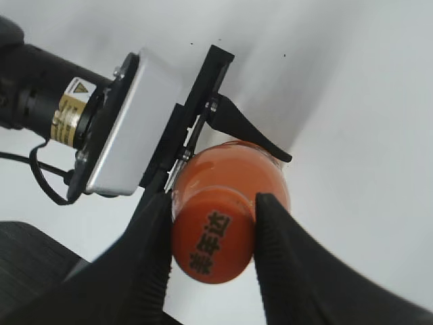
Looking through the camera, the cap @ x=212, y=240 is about 11.0 cm away.
